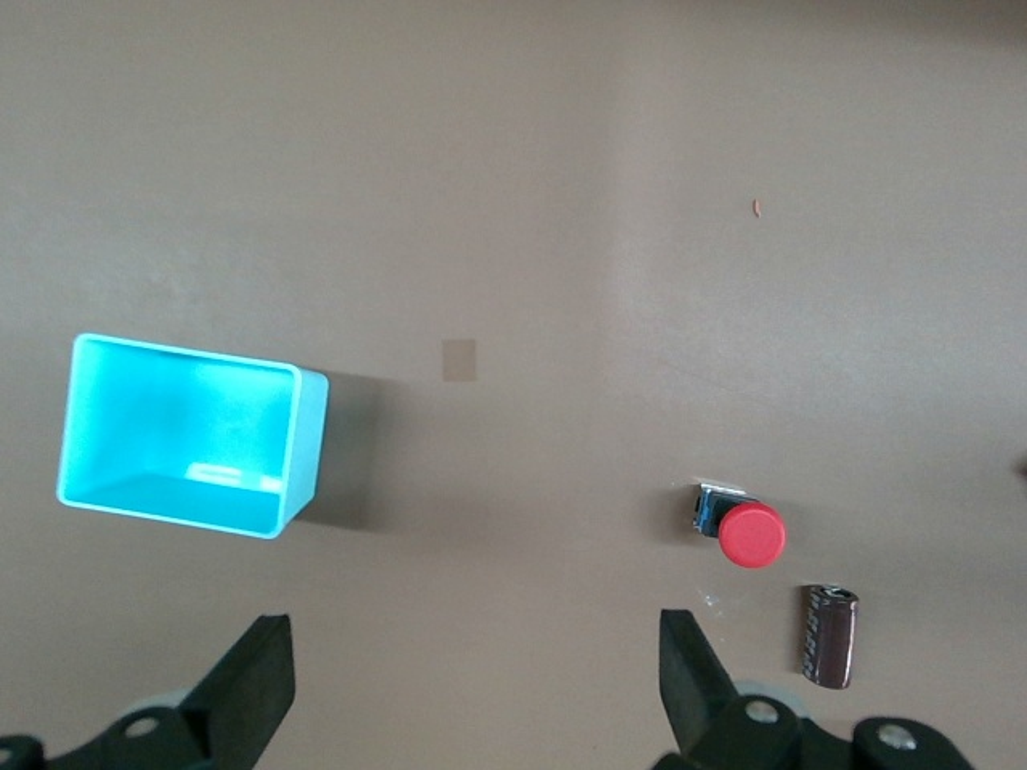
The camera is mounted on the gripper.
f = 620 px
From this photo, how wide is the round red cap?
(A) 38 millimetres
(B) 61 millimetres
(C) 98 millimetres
(A)
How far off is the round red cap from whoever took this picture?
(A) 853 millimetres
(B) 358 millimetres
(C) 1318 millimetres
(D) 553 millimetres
(B)
